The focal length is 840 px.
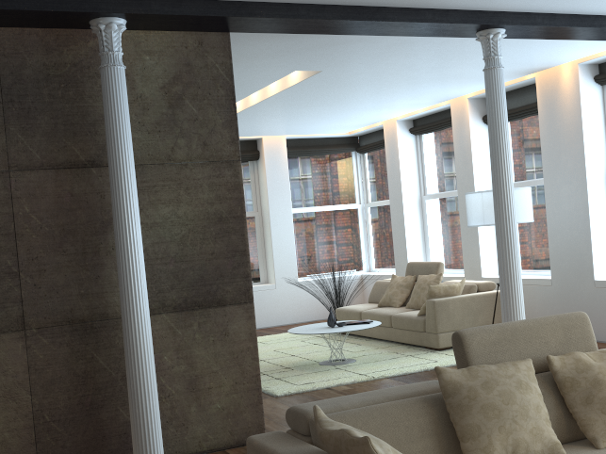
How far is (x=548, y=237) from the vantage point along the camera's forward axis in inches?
396

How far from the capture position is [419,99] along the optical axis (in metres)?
10.5

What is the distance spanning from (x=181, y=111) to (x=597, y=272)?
17.3 feet

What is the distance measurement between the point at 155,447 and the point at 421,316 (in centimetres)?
486

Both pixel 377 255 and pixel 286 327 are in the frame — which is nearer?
pixel 286 327

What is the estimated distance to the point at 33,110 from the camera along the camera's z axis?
211 inches

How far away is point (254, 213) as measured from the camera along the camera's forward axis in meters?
13.5

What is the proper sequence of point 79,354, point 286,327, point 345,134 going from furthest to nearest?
1. point 345,134
2. point 286,327
3. point 79,354

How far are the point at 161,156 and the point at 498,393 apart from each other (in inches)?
119

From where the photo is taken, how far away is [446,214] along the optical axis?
1203 cm

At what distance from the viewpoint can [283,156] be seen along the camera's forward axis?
527 inches

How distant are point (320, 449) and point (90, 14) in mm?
3159

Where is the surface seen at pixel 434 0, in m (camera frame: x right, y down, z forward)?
(0.92, -1.58, 5.87)

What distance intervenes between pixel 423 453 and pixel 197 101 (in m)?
3.19

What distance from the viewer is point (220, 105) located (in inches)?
231

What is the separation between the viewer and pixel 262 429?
5895 millimetres

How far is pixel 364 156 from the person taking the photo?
46.7 feet

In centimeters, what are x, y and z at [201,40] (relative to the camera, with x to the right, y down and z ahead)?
(-70, -129, 583)

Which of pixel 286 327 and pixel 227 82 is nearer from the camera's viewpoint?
pixel 227 82

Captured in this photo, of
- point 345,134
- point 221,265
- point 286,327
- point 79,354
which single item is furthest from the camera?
point 345,134

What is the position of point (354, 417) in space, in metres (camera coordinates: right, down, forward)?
(0.22, 0.81, 3.50)

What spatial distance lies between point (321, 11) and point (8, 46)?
6.69ft

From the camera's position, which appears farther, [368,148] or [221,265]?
[368,148]
